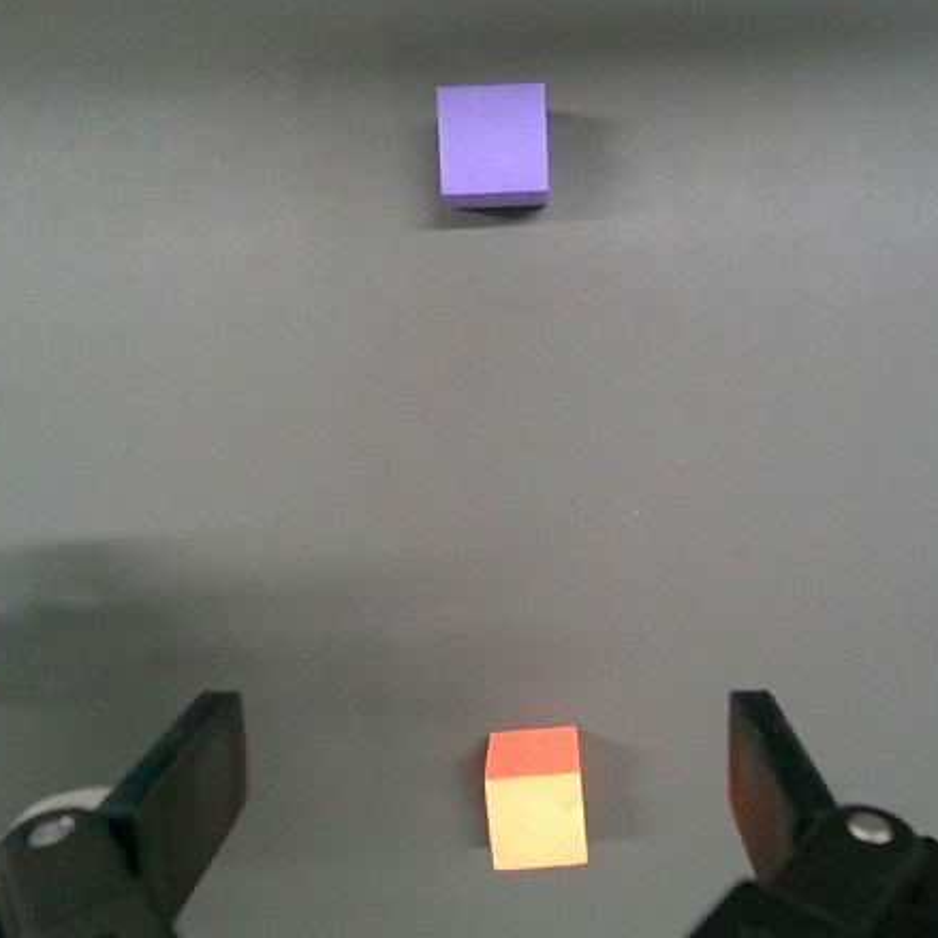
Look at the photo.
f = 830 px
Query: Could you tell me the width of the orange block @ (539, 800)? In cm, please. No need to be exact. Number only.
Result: 6
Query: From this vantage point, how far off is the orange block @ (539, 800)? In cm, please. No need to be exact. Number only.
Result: 52
